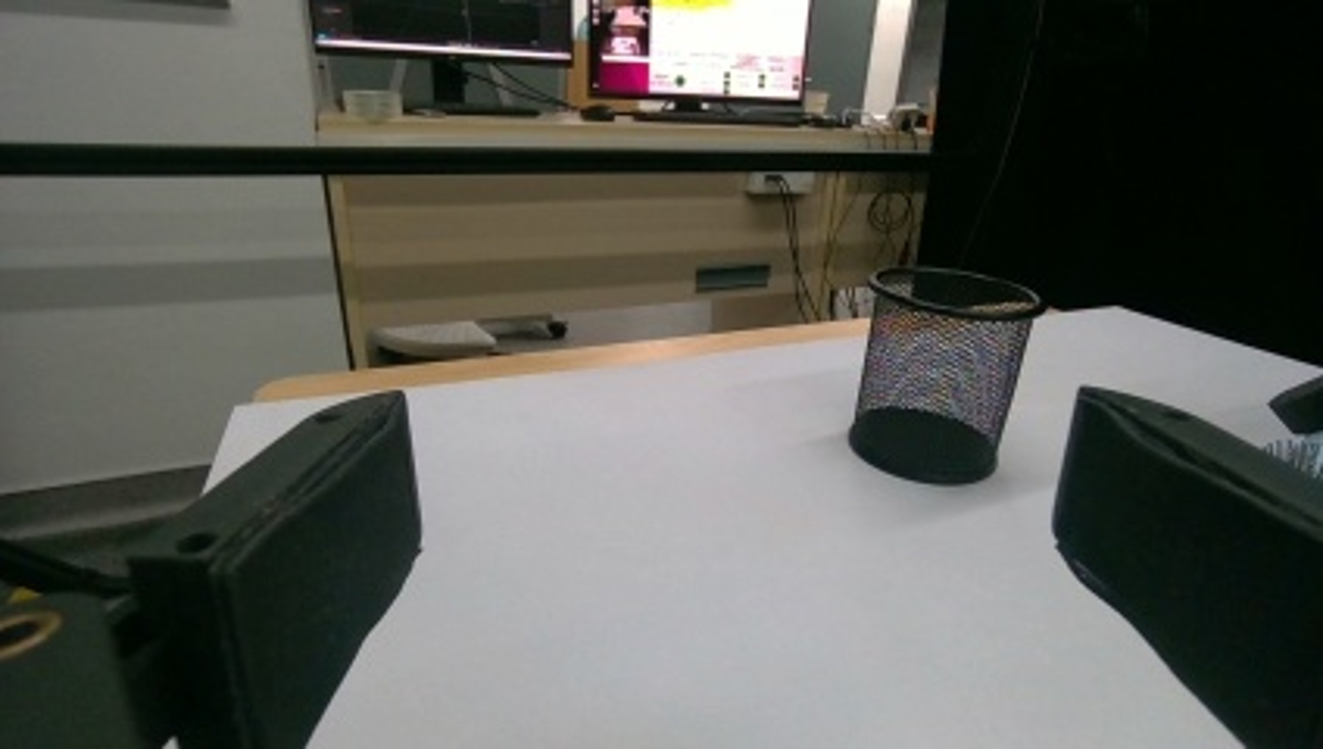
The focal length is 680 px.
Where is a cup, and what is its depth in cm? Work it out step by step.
Pixel: (953, 316)
Opposite edges: (864, 361), (1011, 390)
Size in pixels = √((1011 − 864)² + (390 − 361)²) = 150 px
Physical size ≈ 7.4 cm
Depth = focal length × physical size ÷ size in pixels = 680 × 7.4 ÷ 150 = 33.5 cm
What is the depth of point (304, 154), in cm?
99.6
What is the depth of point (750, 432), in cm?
40.9
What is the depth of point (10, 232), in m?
1.112
